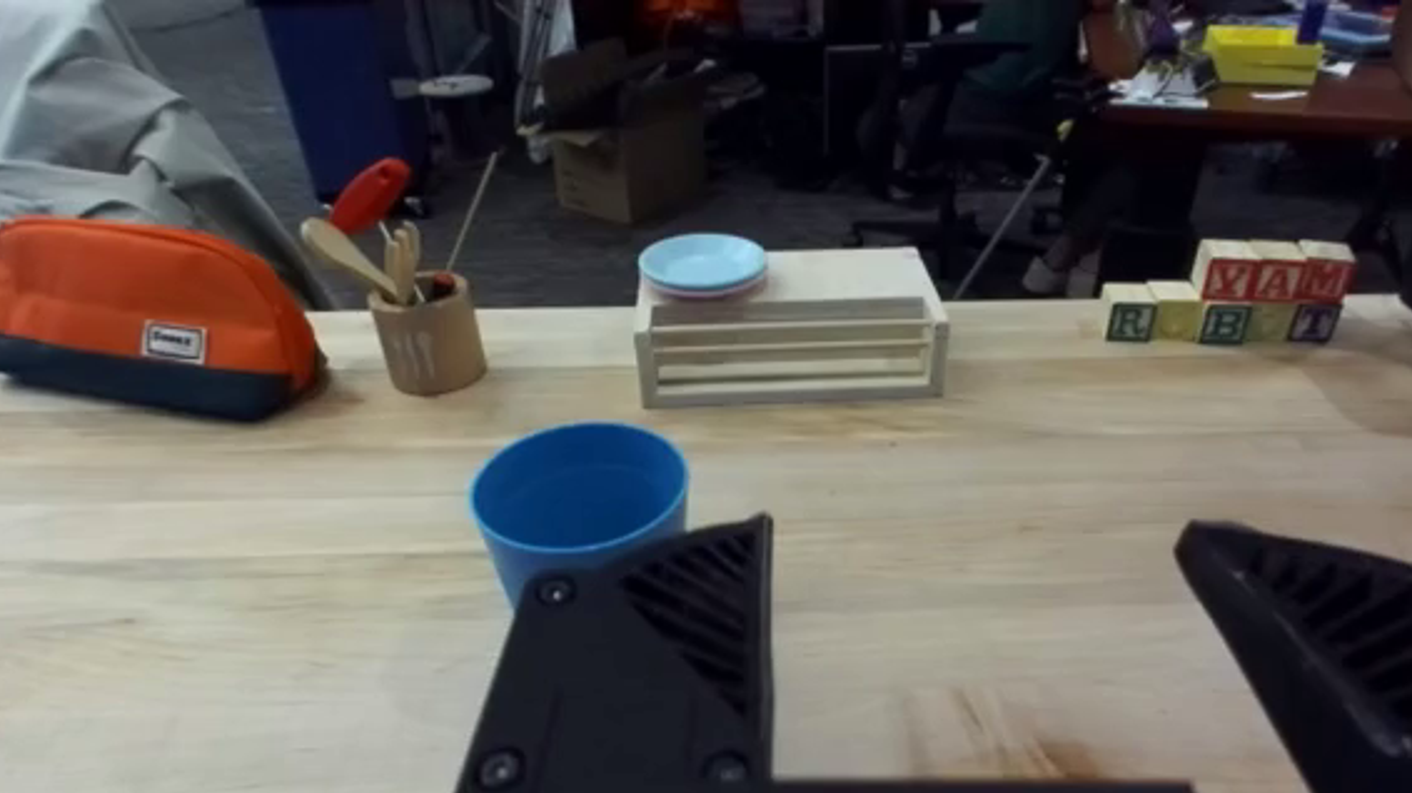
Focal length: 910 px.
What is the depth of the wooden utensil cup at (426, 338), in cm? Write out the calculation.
Real span ≈ 5.7 cm
Opposite edges: (383, 348), (478, 327)
Span in pixels = √((478 − 383)² + (348 − 327)²) = 97 px
Depth = focal length × real span ÷ span in pixels = 910 × 5.7 ÷ 97 = 53.5 cm
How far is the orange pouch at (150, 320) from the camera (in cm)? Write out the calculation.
Real span ≈ 10.6 cm
Opposite edges: (139, 402), (164, 227)
Span in pixels = √((164 − 139)² + (402 − 227)²) = 177 px
Depth = focal length × real span ÷ span in pixels = 910 × 10.6 ÷ 177 = 54.5 cm
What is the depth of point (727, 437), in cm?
52.7
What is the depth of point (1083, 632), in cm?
39.9
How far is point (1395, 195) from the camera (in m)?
2.512
